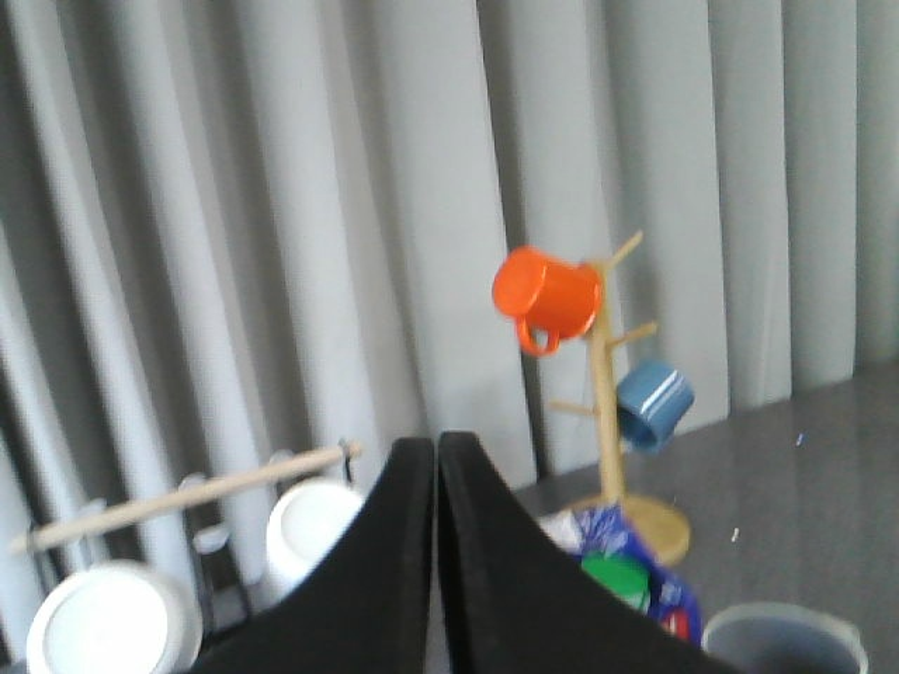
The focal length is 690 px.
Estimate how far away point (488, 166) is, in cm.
69.9
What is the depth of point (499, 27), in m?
0.71
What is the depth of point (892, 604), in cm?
55.8
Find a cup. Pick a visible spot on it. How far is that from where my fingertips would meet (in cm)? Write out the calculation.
Where the fingertips would meet: at (446, 505), depth ≈ 11.6 cm
Cup: at (551, 295), depth ≈ 57.1 cm
Forward = object depth - fingertip depth = 57.1 - 11.6 = 45.5 cm
Right of the fingertips ≈ 8.5 cm
Down from the fingertips ≈ -4.4 cm
Total distance = sqrt(forward^2 + right^2 + down^2) = sqrt(45.5^2 + 8.5^2 + (-4.4)^2) = 46.5 cm
